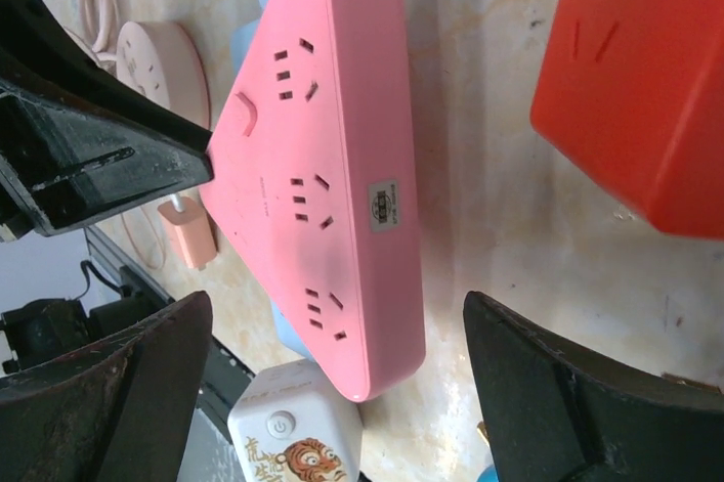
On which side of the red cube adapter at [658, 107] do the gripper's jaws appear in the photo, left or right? Left
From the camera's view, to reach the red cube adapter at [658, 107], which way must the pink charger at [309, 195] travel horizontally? Right
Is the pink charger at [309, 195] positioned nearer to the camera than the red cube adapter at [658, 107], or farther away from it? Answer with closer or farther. Farther
